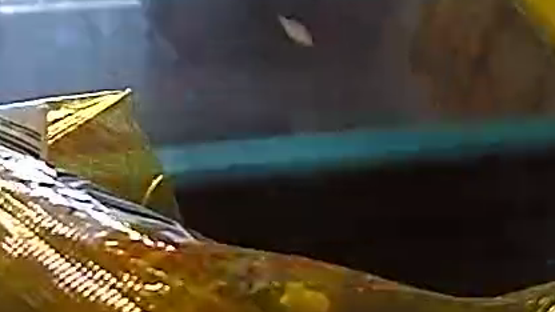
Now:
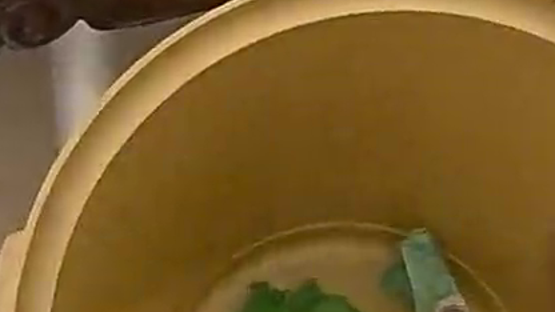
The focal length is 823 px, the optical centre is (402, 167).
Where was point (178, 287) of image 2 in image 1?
out of view
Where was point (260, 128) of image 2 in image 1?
out of view
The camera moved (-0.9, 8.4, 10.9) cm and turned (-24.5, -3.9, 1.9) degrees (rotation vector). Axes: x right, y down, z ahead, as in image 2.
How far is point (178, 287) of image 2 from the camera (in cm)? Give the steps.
In image 1: out of view, so can't triangulate
Estimated depth ≈ 42.3 cm
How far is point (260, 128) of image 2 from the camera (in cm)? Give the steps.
In image 1: out of view, so can't triangulate
Estimated depth ≈ 35.0 cm
